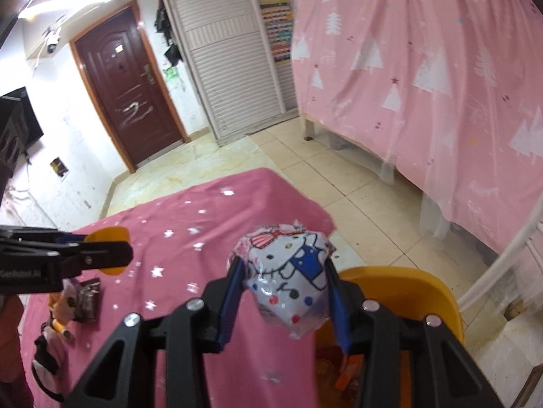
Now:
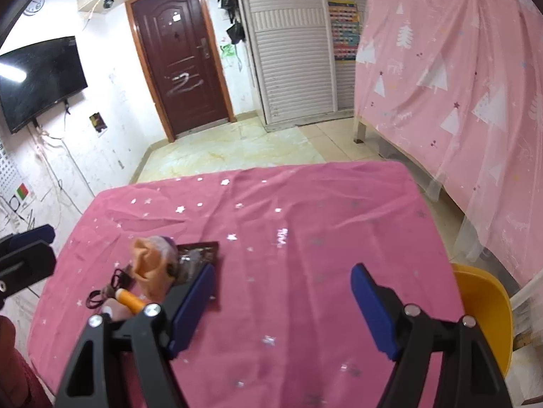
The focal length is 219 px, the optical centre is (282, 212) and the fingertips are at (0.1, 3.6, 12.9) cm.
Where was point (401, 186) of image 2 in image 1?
[249, 197]
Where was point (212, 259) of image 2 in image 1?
[96, 292]
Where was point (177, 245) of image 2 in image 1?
[80, 282]
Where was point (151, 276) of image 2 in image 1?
[55, 307]
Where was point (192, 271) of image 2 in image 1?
[84, 302]
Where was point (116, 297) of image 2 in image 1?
[52, 325]
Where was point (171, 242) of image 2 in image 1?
[74, 281]
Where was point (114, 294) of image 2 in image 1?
[51, 323]
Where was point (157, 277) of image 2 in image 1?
[59, 308]
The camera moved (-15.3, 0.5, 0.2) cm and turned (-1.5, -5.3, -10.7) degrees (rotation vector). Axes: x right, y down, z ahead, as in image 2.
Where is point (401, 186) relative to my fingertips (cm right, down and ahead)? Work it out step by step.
Same point in image 1: (249, 197)
Lens distortion: too large to triangulate
Estimated depth ≈ 23.7 cm
Right of the camera ≈ 14.5 cm
Down from the camera ≈ -3.2 cm
From the fingertips = (right, down, depth) - fingertips = (14.5, -3.2, 23.7) - (0.1, 3.6, 12.9) = (14.4, -6.8, 10.8) cm
If I closed now, would that point be between the fingertips? no
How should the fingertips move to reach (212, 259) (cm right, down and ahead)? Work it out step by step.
Same point in image 1: (96, 292)
Lens distortion: too large to triangulate
Estimated depth ≈ 19.6 cm
Right of the camera ≈ -6.7 cm
Down from the camera ≈ 4.5 cm
From the fingertips = (right, down, depth) - fingertips = (-6.7, 4.5, 19.6) - (0.1, 3.6, 12.9) = (-6.8, 0.9, 6.7) cm
If I closed now, would that point be between the fingertips? no
